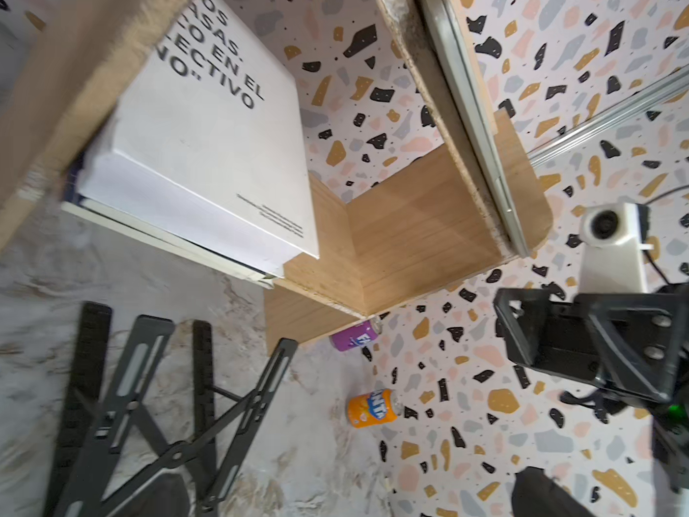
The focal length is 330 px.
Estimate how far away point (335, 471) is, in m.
0.645
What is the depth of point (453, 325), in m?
0.838
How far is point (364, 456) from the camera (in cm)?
74.2
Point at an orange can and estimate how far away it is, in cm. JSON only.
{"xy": [371, 409], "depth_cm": 70.0}
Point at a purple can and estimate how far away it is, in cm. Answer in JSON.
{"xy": [367, 333], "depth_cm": 72.7}
